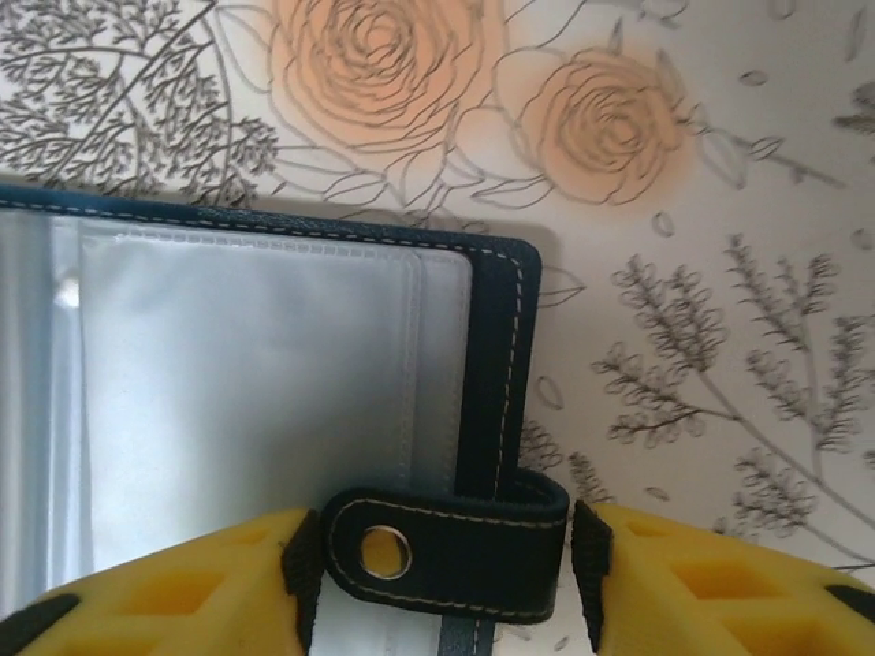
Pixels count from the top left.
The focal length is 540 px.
After a horizontal flip of the picture, would the snap strap seen at 479,559 sit further to the left or right than the wallet seen at 213,369? left
Sorting by position in the frame with the lowest in the image listed first, which of the wallet seen at 213,369 or the snap strap seen at 479,559 comes first? the snap strap
If motion from the snap strap seen at 479,559's position to the wallet seen at 213,369's position continued one more equal step, would it end up to the right or left of the wallet seen at 213,369? left
